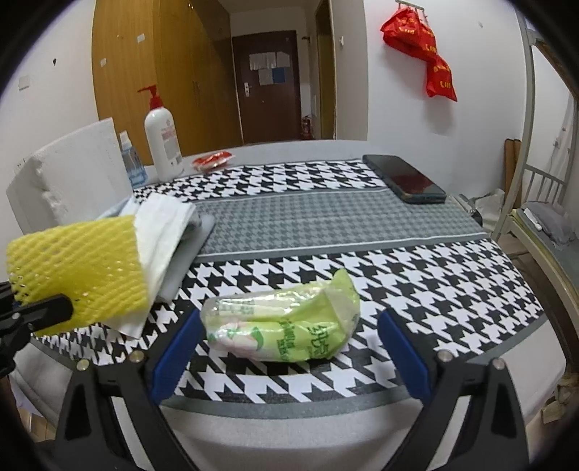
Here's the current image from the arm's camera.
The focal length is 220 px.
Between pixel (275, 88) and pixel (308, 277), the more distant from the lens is pixel (275, 88).
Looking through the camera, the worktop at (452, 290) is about 13.9cm away.
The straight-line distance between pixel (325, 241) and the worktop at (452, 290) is 12.1cm.
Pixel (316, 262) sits 17.8cm from the camera.
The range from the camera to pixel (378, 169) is 30.7cm.
